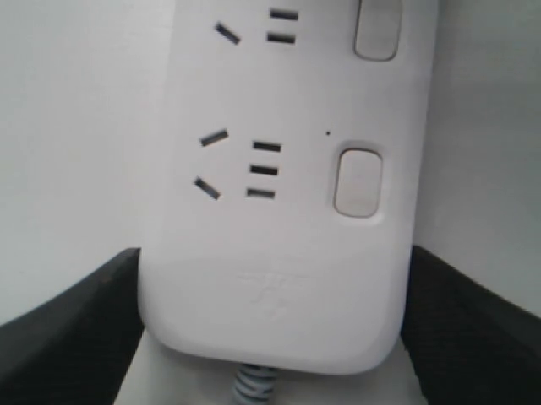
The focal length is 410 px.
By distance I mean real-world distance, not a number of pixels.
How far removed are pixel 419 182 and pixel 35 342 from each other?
0.12 meters

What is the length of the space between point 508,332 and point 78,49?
150mm

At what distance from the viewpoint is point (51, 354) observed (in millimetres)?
76

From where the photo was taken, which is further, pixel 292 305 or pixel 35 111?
pixel 35 111

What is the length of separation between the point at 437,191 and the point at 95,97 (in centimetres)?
12.2

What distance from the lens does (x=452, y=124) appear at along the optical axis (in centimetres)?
14.3

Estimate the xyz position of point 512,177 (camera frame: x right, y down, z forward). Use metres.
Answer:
(0.082, -0.002, 0.142)

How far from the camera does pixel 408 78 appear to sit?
0.12 meters

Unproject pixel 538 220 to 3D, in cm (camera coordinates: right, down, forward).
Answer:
(9.1, 1.2, 14.1)

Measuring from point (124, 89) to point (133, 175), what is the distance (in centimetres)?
3.1

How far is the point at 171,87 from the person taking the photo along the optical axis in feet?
0.38

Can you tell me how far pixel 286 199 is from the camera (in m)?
0.11

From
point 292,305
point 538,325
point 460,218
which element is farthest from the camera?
point 460,218

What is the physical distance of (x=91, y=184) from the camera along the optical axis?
144mm

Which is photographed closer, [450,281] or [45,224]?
[450,281]

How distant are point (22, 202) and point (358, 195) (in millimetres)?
114

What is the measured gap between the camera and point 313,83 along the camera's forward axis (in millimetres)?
114

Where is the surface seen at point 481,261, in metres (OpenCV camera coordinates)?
(0.071, 0.026, 0.141)

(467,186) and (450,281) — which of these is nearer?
(450,281)

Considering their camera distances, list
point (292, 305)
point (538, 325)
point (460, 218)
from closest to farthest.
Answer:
point (538, 325) < point (292, 305) < point (460, 218)

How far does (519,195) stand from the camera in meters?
0.14

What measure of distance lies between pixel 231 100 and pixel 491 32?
0.10 metres

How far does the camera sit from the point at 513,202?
0.14 m
